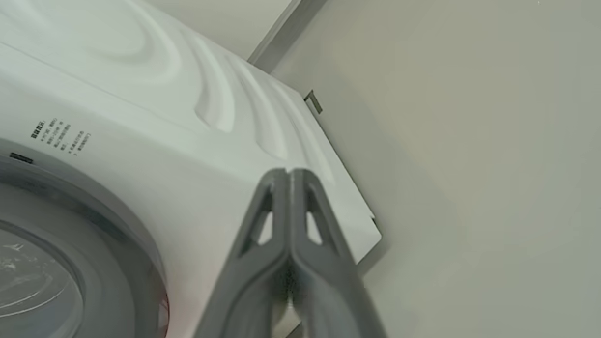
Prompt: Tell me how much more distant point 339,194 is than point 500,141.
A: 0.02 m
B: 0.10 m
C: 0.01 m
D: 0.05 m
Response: B

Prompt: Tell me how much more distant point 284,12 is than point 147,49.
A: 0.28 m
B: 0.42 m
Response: B

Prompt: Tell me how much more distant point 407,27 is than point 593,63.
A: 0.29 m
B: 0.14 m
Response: A

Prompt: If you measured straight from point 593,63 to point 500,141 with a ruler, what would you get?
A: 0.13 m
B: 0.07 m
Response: A

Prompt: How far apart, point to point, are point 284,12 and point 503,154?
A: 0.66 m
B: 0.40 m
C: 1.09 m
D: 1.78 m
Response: A

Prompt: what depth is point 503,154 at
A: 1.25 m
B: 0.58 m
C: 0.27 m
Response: B

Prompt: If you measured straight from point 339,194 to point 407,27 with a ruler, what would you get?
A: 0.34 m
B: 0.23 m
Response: A

